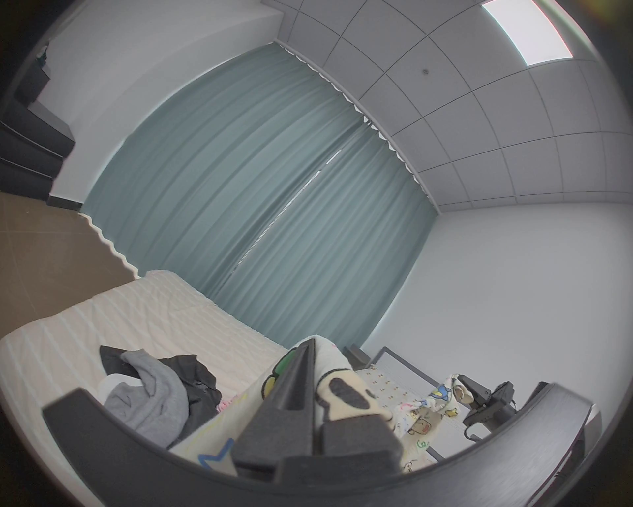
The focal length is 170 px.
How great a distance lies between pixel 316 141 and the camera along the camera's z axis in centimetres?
151.2

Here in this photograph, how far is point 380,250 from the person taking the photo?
184.8 centimetres

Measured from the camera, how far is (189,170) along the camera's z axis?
3.776 feet

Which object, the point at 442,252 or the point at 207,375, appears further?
the point at 442,252

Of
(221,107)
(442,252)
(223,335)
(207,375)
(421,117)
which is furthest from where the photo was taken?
(442,252)

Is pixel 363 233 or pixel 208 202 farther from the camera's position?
pixel 363 233

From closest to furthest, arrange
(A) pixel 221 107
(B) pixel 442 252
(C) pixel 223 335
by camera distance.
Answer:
(C) pixel 223 335
(A) pixel 221 107
(B) pixel 442 252

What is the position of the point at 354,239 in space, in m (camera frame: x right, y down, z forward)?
(0.399, -0.141, 1.718)

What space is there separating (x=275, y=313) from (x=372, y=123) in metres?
2.415

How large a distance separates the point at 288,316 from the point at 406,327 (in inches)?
48.21

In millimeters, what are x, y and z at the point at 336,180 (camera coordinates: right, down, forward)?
(211, -719, 1611)

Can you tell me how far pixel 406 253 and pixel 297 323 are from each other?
1559 millimetres

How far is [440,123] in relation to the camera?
48.10 inches

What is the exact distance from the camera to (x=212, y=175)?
48.29 inches

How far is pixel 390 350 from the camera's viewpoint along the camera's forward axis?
152.6cm

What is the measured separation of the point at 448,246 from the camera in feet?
5.844

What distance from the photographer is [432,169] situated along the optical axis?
69.40 inches

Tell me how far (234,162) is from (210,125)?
462 mm

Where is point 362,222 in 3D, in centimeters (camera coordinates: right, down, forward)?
(50.0, -31.9, 174.7)

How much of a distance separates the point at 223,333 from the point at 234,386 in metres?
0.349

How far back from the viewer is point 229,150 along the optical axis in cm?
125.4

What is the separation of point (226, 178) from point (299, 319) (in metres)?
1.421
